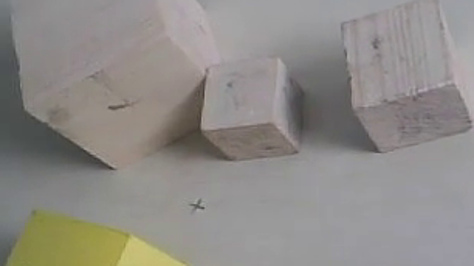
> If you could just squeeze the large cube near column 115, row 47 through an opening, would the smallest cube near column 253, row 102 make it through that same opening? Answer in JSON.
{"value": "yes"}
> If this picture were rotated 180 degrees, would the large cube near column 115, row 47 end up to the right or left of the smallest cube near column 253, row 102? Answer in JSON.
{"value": "right"}
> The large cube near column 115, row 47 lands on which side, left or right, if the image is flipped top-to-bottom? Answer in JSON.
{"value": "left"}
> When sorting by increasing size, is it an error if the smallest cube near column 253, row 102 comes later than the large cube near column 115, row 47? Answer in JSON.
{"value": "yes"}
